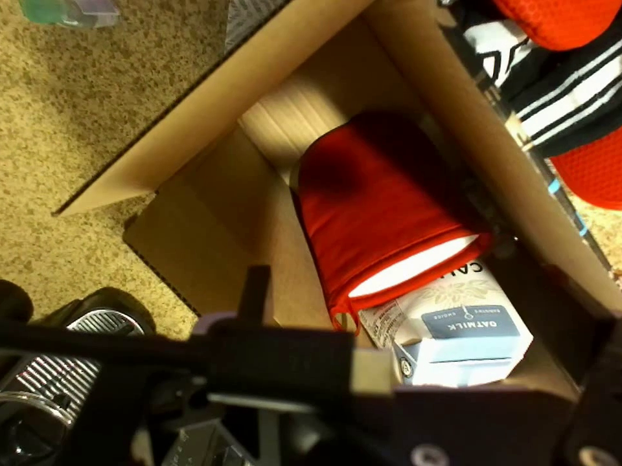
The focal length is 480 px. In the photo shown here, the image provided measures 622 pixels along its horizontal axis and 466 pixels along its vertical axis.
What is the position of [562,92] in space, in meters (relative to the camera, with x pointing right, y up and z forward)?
(0.214, 0.120, 0.406)

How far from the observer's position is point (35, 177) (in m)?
0.55

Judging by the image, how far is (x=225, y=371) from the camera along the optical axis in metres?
0.10

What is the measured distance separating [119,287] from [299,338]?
562 mm

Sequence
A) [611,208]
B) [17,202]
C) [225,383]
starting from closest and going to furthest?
1. [225,383]
2. [611,208]
3. [17,202]

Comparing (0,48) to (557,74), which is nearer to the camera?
(557,74)

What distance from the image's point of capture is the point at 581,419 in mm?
78

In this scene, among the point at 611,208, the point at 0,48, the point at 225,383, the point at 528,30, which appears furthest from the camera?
the point at 0,48

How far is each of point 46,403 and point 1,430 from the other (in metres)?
0.04

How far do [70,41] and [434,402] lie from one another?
525mm

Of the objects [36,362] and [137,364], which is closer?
[137,364]

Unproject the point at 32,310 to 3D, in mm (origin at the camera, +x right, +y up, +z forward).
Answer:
(-368, -103, 631)

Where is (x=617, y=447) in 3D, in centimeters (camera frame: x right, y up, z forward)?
(4.6, -3.2, 7.1)

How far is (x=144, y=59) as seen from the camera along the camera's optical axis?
1.594 feet

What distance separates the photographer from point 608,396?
0.09 m

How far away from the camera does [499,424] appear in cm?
8.7

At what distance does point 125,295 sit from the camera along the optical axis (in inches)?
23.76

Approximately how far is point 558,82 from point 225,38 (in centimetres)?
31.0

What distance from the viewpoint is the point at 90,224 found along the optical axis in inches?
22.47

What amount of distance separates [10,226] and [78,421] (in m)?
0.59

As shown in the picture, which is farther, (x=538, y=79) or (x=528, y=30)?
(x=538, y=79)

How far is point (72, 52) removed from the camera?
48.8 cm

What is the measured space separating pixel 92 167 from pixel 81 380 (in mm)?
239
